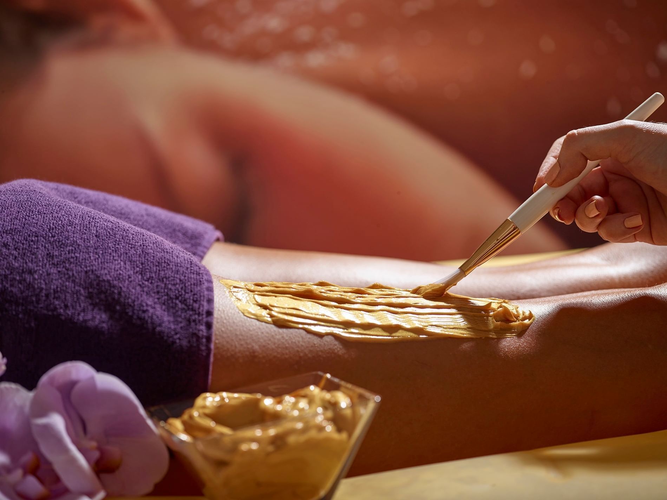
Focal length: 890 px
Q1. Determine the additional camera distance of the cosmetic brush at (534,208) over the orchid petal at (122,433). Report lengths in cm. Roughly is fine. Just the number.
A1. 12

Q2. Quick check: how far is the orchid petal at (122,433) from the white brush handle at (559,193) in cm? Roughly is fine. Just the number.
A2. 28

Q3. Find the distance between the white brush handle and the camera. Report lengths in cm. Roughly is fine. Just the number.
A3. 53

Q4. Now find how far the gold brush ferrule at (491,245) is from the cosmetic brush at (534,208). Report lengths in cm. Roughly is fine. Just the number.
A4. 3

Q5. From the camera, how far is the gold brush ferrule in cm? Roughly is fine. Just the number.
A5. 52

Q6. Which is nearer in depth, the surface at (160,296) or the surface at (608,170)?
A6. surface at (160,296)

